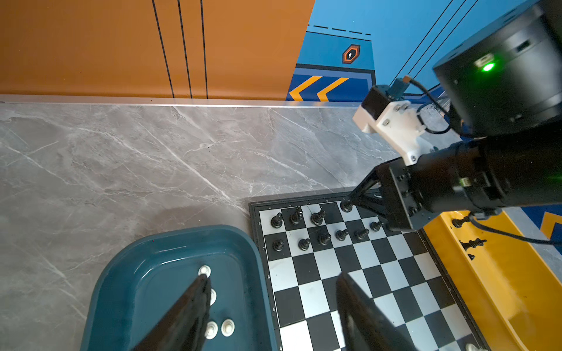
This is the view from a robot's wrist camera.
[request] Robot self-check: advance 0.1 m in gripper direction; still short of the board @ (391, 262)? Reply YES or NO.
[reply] YES
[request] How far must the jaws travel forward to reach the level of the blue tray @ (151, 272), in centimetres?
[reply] 11.3 cm along the approach axis.
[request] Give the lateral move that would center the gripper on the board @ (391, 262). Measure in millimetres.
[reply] From here, 192 mm right.
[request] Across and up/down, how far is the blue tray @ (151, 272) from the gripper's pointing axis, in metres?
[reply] Move the gripper 0.156 m left and 0.133 m down.
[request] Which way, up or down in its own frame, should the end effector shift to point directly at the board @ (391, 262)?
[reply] In the gripper's own frame, the vertical direction toward the board @ (391, 262) is down.
